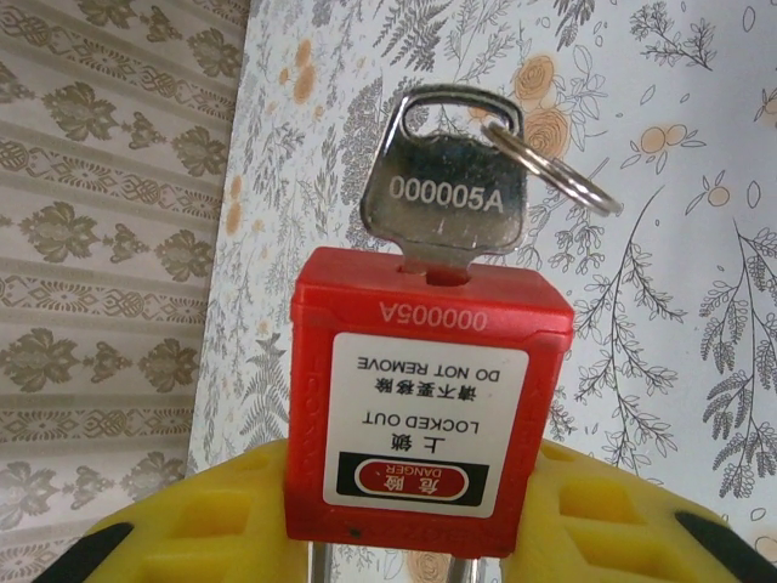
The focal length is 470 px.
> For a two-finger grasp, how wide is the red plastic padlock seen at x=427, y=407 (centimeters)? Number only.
3.6
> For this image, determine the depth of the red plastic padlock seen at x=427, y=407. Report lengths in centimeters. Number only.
6.7
